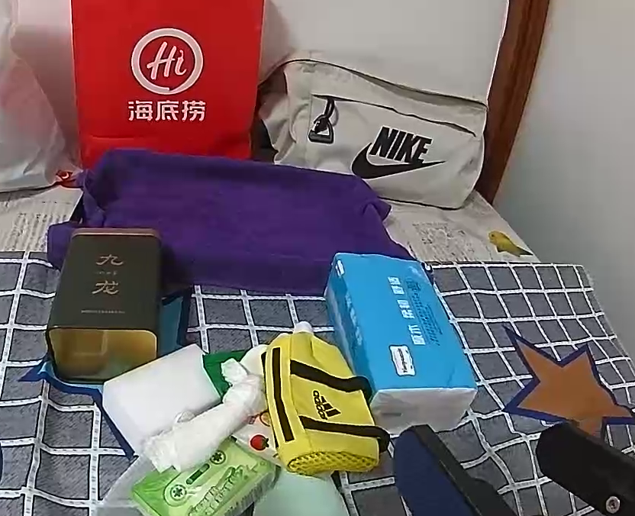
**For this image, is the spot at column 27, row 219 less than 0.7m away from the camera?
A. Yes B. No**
A

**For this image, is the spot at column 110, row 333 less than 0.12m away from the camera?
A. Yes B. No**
B

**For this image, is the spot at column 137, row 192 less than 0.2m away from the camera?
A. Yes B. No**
B

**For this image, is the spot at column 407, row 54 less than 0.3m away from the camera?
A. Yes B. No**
B

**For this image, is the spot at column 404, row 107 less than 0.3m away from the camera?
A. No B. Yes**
A

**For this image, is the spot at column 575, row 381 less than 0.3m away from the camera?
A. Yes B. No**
B

